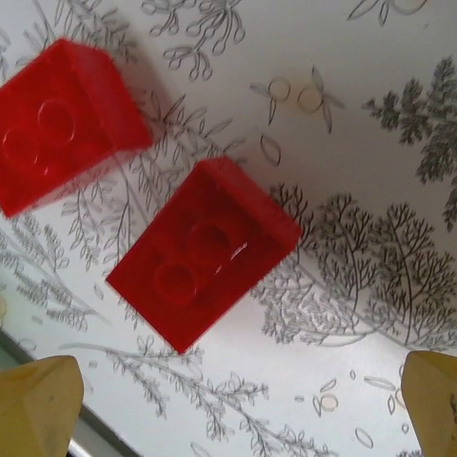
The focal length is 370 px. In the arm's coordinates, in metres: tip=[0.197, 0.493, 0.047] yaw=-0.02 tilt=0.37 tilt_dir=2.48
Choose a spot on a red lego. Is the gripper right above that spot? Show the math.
Red lego: at (220, 233)
Spot straight below the gripper: (268, 316)
Gap right in the image: about -0.008 m
Gap up in the image: about 0.033 m
Image right, in the arm's axes = (cos(yaw), sin(yaw)) = (cos(-0.02), sin(-0.02)) = (1.000, -0.020)
Image up, in the arm's axes = (-sin(yaw), cos(yaw)) = (0.020, 1.000)
Move = gap right * image right + gap up * image up = -0.008 * (1.000, -0.020) + 0.033 * (0.020, 1.000) = (-0.007, 0.033) m
Target = tip + move = (0.197, 0.493) + (-0.007, 0.033) = (0.190, 0.526) m
Length of the move = sqrt((-0.007)^2 + 0.033^2) = 0.034 m
Lined up (within 0.02 m)? 0.034 >= 0.02, so no
